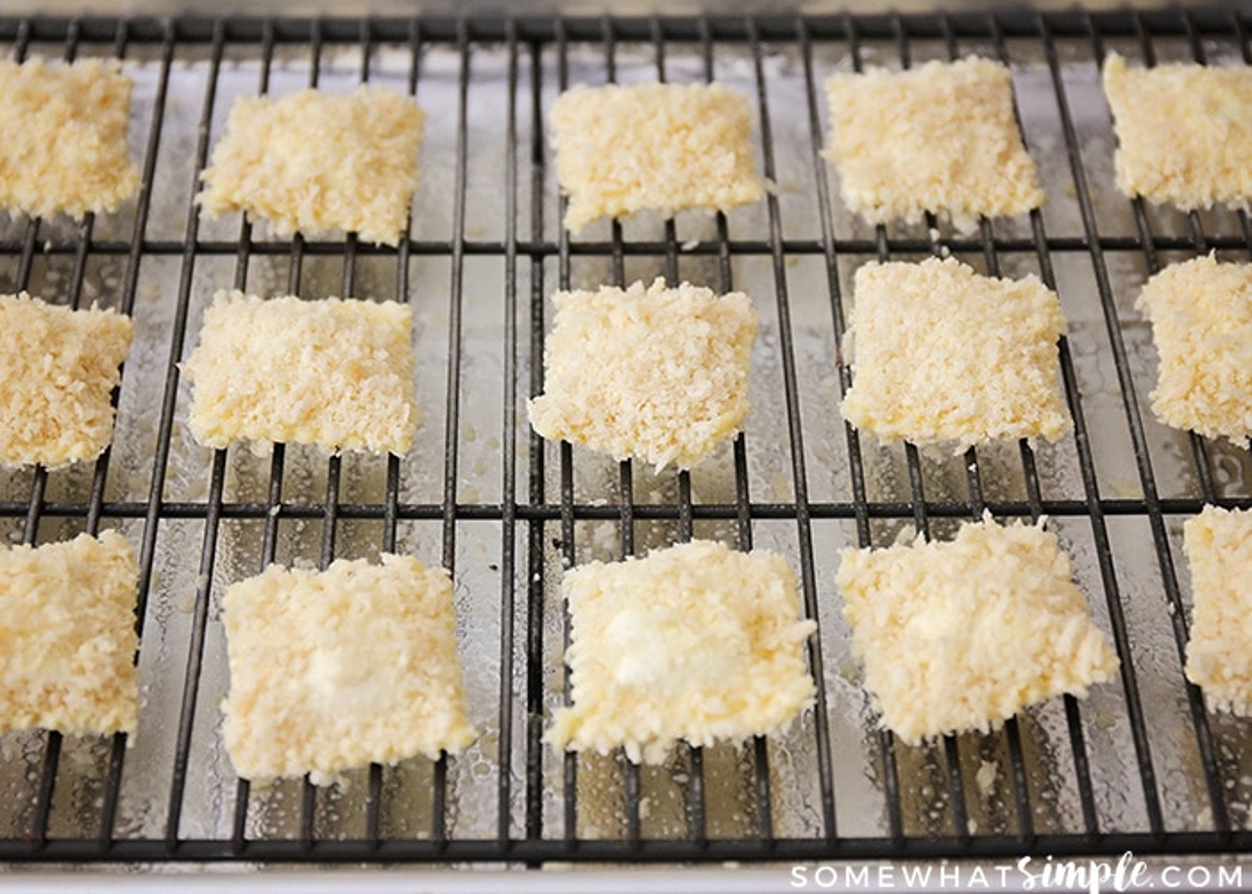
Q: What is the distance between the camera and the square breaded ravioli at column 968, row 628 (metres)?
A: 0.421 metres
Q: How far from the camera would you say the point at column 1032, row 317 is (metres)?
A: 0.468 metres
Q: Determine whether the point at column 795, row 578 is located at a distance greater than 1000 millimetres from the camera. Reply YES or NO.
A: NO
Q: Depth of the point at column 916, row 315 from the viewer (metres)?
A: 0.465 metres
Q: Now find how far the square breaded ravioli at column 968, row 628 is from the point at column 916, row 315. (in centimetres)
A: 8.0 centimetres
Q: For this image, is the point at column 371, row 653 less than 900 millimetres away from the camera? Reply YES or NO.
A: YES
